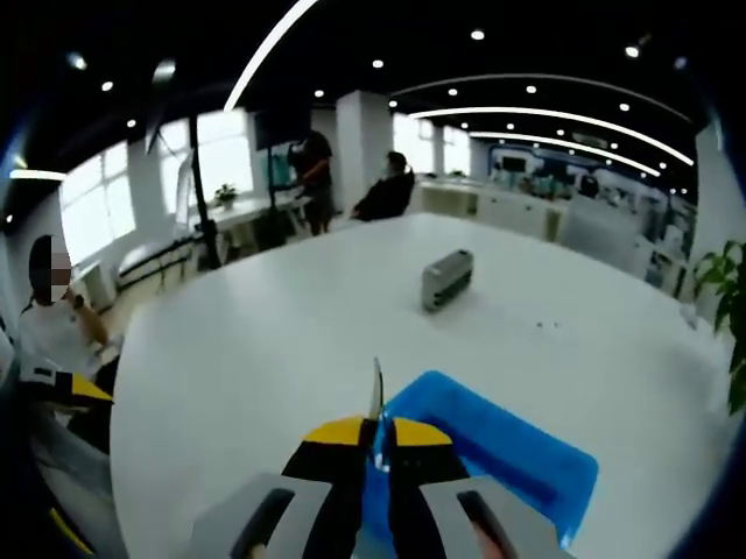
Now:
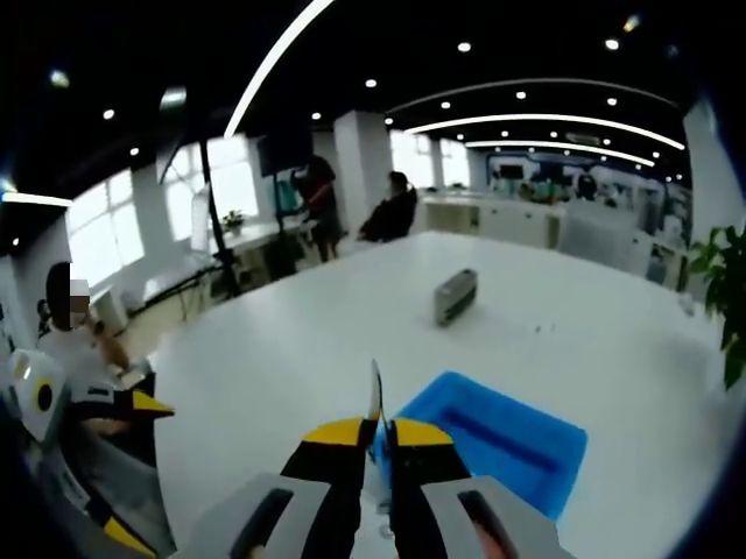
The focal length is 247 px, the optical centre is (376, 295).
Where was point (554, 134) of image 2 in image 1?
[560, 132]
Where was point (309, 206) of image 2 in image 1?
[303, 182]
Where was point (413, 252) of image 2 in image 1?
[405, 231]
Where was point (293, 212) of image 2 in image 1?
[285, 187]
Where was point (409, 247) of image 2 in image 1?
[402, 226]
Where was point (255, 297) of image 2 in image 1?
[233, 270]
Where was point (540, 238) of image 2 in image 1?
[539, 230]
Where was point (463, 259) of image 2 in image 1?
[458, 240]
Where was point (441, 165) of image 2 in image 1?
[442, 152]
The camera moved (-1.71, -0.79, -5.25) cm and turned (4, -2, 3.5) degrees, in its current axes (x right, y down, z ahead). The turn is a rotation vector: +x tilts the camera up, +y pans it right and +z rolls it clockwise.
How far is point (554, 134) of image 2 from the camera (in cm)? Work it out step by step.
Same point in image 1: (560, 132)
Lens distortion: too large to triangulate
Depth by eye ~ 326.2 cm
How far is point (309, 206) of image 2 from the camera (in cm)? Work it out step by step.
Same point in image 1: (303, 182)
Lens distortion: too large to triangulate
Depth by eye ~ 212.0 cm
